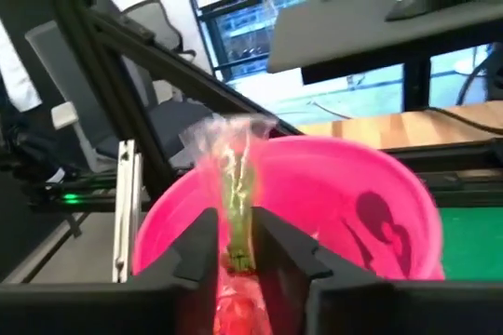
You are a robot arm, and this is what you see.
What's the vertical misalignment between the gripper heading and the candy at [233, 191], seen in the wrist cam, in millimeters? Just the number. Count up as positive.
+9
Tell me whether the jaws would still fall short of the pink bucket at [345, 214] once pushed 50 mm along their axis. (yes/no)
yes
Would lining up on the pink bucket at [345, 214] mean heading right? (yes/no)
yes
